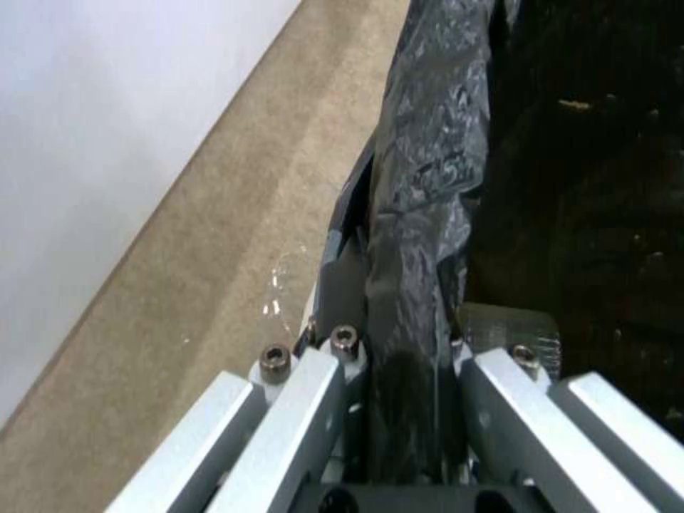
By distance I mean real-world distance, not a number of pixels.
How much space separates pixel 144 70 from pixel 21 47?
141mm

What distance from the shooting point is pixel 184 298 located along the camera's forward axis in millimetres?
475

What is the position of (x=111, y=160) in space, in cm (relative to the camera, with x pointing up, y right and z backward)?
(8.2, -26.6, -40.0)

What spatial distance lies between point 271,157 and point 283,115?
0.088 m

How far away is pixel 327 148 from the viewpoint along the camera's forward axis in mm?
650

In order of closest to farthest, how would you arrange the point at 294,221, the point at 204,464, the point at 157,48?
the point at 204,464 < the point at 157,48 < the point at 294,221

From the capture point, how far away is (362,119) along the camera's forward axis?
2.314ft

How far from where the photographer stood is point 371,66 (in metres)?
0.786

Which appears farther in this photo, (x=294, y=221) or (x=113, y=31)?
(x=294, y=221)

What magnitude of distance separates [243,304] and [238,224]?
0.104m

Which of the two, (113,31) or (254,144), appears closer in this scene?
(113,31)

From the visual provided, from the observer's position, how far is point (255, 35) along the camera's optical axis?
2.139ft

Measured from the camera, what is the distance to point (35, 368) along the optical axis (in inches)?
15.19

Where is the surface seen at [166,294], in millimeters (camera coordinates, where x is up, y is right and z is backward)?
(-40, -238, -473)

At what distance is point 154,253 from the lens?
493 millimetres

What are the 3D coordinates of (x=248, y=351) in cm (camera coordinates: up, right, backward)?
(-9.6, -12.4, -46.5)

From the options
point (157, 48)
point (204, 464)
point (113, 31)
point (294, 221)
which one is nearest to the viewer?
point (204, 464)

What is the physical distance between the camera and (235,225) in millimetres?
541

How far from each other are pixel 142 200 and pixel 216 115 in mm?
186

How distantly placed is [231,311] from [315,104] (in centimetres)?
36.7

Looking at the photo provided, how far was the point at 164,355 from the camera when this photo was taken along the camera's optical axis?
0.440m

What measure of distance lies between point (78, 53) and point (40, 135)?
0.065 meters
